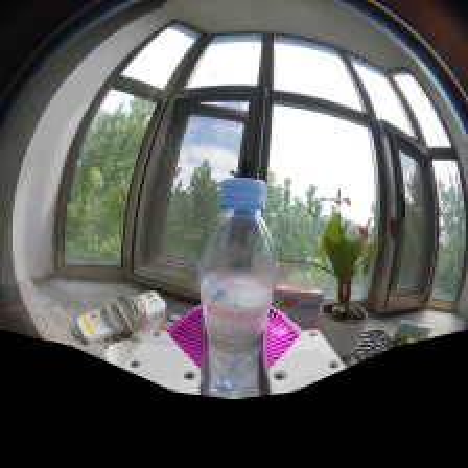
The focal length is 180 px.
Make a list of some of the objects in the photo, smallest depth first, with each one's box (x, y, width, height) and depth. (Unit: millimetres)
- white power strip: [77, 290, 90, 53]; 319 mm
- potted plant: [301, 190, 96, 169]; 391 mm
- white cardboard box: [274, 284, 50, 46]; 454 mm

